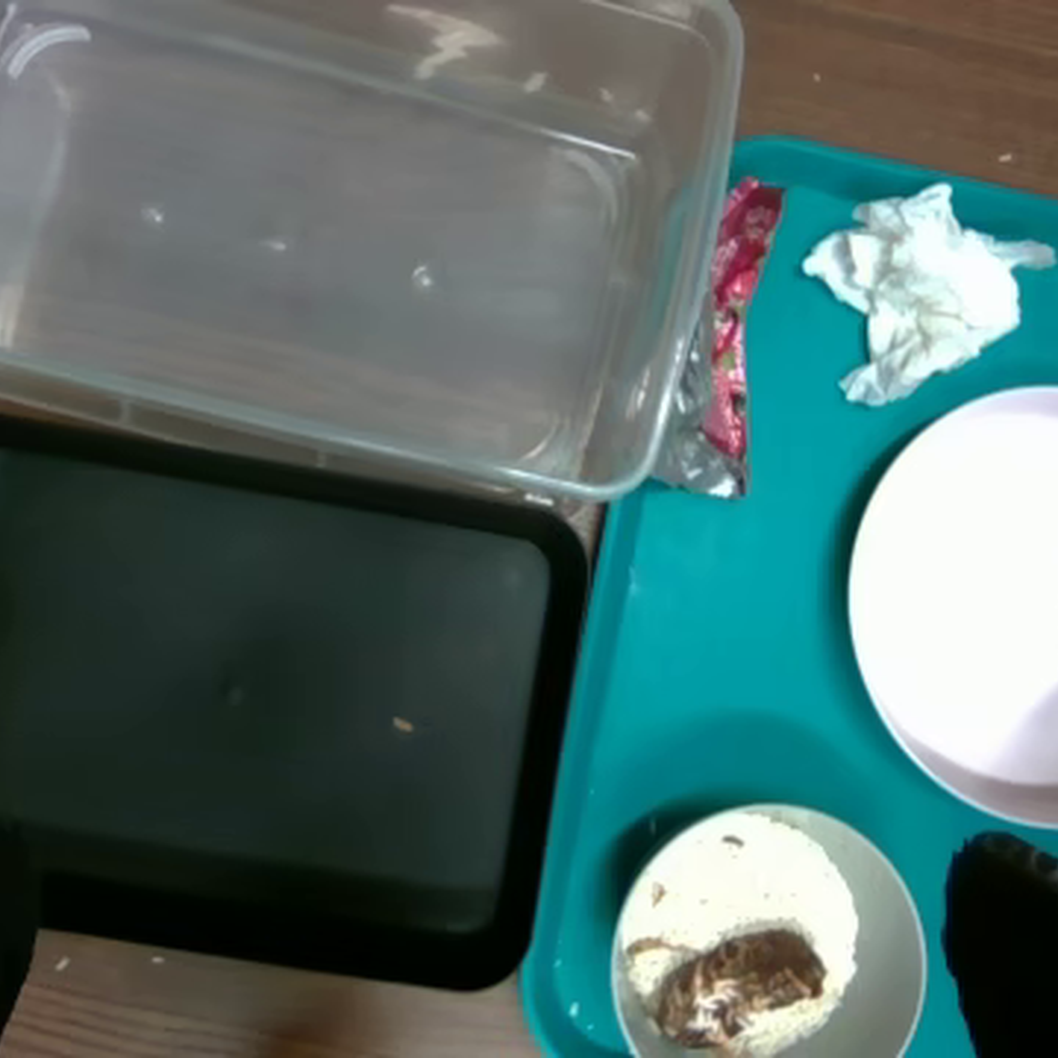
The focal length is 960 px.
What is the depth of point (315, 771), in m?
0.396
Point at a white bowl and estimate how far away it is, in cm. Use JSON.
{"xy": [894, 980], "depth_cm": 37.5}
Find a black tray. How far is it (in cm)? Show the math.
Pixel: (210, 659)
Edge pixels: (158, 942), (243, 459)
Apparent size = sqrt((243 - 158)^2 + (942 - 459)^2) = 490 px
Actual size: about 19.9 cm
Distance = focal length * actual size / apparent size = 960 * 19.9 / 490 = 39.0 cm
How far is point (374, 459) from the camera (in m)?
0.369
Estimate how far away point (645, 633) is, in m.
0.411
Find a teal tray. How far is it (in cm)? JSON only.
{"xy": [724, 718], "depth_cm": 41.1}
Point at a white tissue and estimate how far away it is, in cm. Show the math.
Pixel: (915, 268)
Edge pixels: (880, 202), (968, 358)
Apparent size = sqrt((968 - 880)^2 + (358 - 202)^2) = 179 px
Actual size: about 7.7 cm
Distance = focal length * actual size / apparent size = 960 * 7.7 / 179 = 41.3 cm
